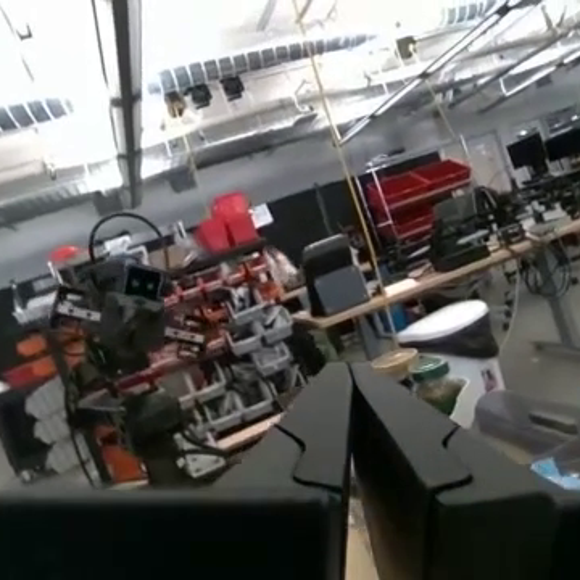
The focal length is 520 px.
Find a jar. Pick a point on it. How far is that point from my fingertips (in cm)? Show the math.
Where the fingertips would meet: at (345, 382), depth ≈ 10.9 cm
Jar: at (439, 387), depth ≈ 55.5 cm
Forward = object depth - fingertip depth = 55.5 - 10.9 = 44.6 cm
Right of the fingertips ≈ 14.3 cm
Down from the fingertips ≈ 8.1 cm
Total distance = sqrt(forward^2 + right^2 + down^2) = sqrt(44.6^2 + 14.3^2 + 8.1^2) = 47.5 cm
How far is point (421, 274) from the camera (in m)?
2.767
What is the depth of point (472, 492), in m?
0.056
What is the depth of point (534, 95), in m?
5.195
